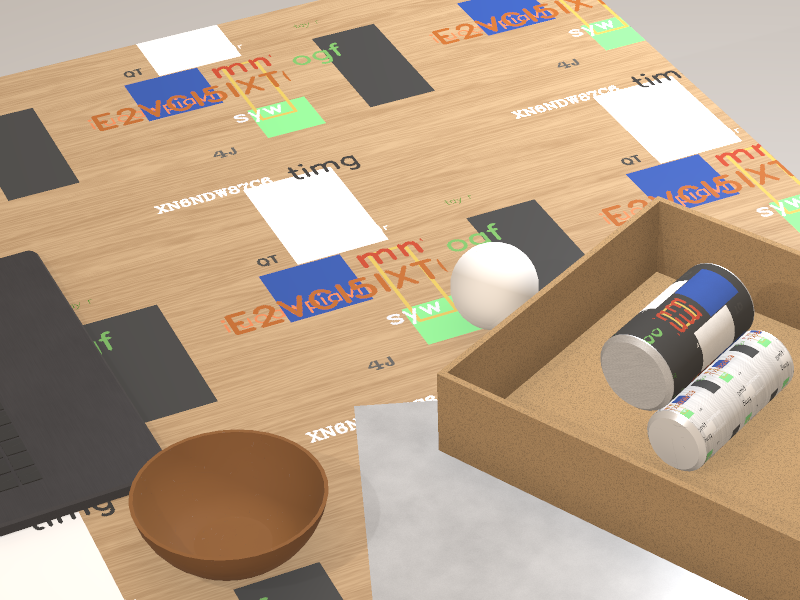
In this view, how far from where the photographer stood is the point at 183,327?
1.962m

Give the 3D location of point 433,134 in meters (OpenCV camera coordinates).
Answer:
(0.031, -0.154, 2.195)

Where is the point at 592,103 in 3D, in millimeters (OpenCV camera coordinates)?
(182, -186, 2231)

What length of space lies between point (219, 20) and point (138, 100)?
1592 millimetres

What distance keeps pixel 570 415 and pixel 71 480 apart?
0.390 m

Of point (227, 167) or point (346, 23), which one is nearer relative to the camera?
point (227, 167)

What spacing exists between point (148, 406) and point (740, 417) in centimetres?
46.7

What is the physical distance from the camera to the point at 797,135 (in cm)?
349.7

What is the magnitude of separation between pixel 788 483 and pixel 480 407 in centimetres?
23.9

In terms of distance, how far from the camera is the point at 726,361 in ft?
5.943

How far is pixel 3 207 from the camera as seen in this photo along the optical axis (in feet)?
6.943

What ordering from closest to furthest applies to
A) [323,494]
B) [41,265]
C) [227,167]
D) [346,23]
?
[323,494], [41,265], [227,167], [346,23]

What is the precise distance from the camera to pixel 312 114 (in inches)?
87.79

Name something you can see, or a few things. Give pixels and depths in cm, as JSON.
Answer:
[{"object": "bowl", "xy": [229, 503], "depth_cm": 176.9}, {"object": "ball", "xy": [492, 283], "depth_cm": 189.8}]

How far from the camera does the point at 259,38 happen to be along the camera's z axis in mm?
2350

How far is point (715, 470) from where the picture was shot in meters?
1.789

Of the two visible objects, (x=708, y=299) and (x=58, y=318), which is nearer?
(x=708, y=299)

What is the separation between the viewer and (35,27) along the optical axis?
382.8cm
